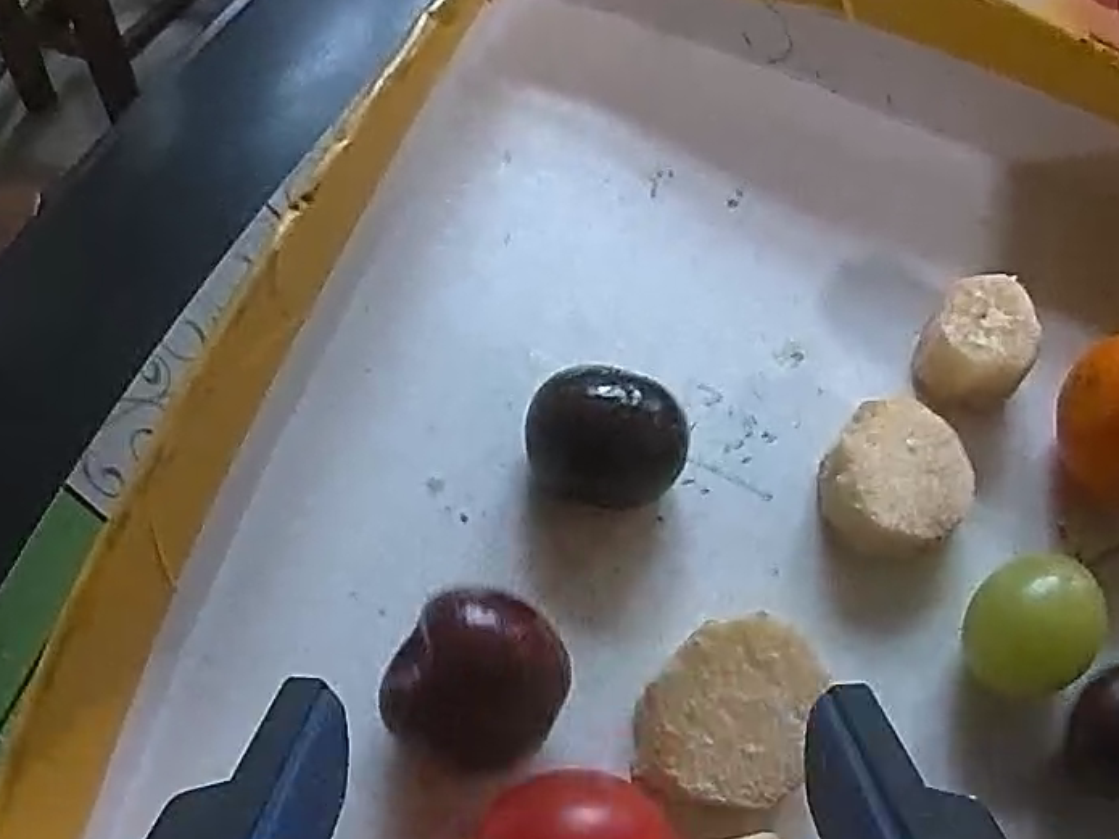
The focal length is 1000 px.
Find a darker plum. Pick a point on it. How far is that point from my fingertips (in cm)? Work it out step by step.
Where the fingertips would meet: at (571, 728), depth ≈ 13.1 cm
Darker plum: at (604, 435), depth ≈ 16.5 cm
Forward = object depth − fingertip depth = 16.5 − 13.1 = 3.4 cm
Right of the fingertips ≈ 0.5 cm
Down from the fingertips ≈ -4.0 cm
Total distance = √(forward² + right² + down²) = √(3.4² + 0.5² + (-4.0)²) = 5.3 cm
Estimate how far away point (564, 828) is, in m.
0.133
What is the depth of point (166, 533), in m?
0.146
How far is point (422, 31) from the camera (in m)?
0.177
